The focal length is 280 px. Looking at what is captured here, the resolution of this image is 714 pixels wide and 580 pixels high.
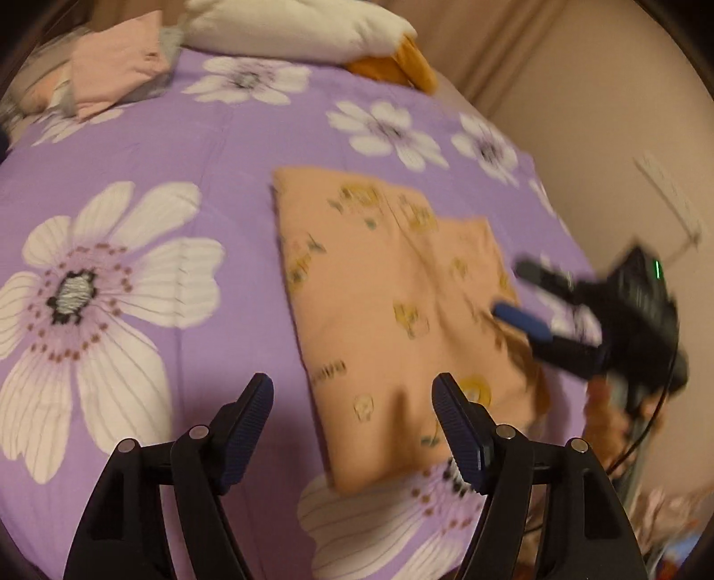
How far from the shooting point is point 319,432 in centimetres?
14.3

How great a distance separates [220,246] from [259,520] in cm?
18.0

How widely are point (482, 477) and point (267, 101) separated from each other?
53.0cm

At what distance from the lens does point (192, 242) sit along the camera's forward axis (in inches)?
6.92

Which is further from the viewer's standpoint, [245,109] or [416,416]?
[245,109]

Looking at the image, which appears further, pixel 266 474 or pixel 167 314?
pixel 167 314

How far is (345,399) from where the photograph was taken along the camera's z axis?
5.35 inches

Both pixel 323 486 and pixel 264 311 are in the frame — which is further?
pixel 264 311

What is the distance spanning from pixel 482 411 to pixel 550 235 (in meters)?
0.575

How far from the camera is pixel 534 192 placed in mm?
618

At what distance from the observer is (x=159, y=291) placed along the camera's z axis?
5.81 inches

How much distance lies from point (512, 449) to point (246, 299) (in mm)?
165

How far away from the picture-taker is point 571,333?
308mm

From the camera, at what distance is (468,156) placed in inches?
20.72

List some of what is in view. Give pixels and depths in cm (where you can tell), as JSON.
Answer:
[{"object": "peach garment", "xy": [388, 294], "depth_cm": 17.9}, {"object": "white plush toy", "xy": [285, 22]}]

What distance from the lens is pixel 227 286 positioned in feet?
0.556

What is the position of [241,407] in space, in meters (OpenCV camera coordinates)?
(-0.039, 0.034, 0.084)

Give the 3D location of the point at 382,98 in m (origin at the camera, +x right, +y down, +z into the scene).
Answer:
(0.056, -0.438, 0.459)
